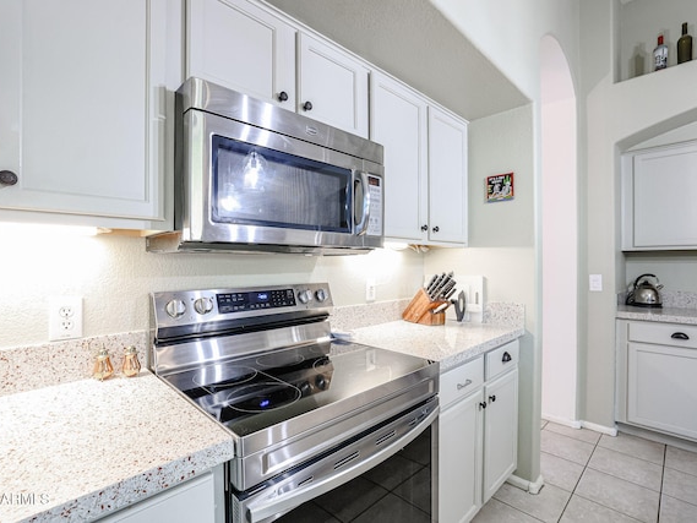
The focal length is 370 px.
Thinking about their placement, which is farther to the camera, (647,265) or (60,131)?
(647,265)

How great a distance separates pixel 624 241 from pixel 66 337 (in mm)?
3449

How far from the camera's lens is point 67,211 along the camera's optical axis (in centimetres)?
87

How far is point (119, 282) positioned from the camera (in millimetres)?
1194

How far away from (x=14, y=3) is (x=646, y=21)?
405 centimetres

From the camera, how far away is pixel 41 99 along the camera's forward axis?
824 millimetres

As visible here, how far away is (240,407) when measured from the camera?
94cm

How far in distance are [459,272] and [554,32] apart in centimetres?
161

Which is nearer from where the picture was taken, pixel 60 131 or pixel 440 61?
pixel 60 131

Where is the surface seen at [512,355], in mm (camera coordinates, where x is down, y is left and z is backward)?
(500, -871, -1930)

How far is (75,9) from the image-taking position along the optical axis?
87 centimetres

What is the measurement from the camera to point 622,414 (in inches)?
103

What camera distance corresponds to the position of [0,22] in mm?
774

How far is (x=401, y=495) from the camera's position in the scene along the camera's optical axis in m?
1.21

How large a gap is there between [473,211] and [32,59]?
2.04 meters

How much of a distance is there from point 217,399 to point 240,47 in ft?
3.48

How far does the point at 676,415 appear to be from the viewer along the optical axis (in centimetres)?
238

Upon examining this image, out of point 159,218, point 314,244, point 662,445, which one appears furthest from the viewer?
point 662,445

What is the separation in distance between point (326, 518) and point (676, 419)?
105 inches

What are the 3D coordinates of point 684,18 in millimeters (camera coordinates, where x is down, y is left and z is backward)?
(-1860, -2574, -2768)

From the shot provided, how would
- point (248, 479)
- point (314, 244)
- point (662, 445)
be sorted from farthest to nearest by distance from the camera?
point (662, 445)
point (314, 244)
point (248, 479)

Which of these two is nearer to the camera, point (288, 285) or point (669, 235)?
point (288, 285)

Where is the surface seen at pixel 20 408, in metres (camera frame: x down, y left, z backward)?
(0.36, 0.80, -0.91)
